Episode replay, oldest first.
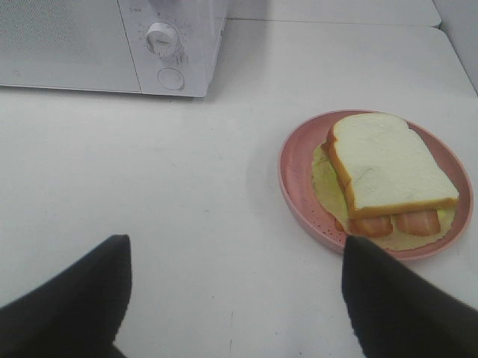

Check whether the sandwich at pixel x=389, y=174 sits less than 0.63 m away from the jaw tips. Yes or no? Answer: Yes
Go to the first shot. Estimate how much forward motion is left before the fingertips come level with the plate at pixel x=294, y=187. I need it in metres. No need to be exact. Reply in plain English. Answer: The plate at pixel x=294, y=187: 0.29 m.
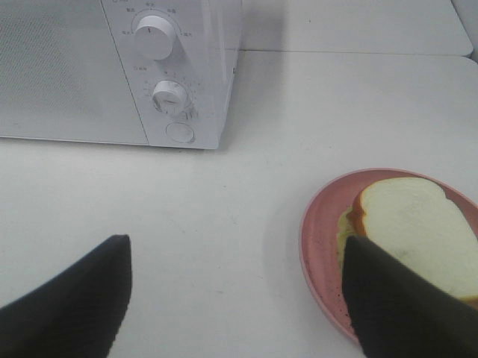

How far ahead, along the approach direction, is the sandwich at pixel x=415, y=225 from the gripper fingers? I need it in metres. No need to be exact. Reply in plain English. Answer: Still 0.21 m.
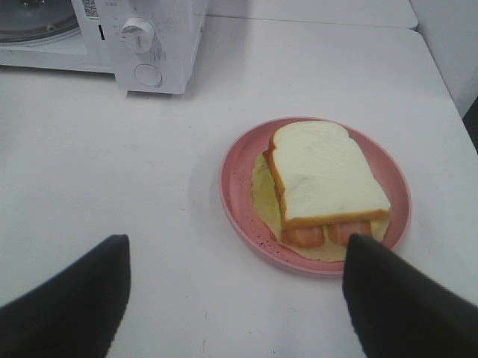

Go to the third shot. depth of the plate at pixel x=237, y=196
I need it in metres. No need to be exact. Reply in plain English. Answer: It's 0.42 m away.
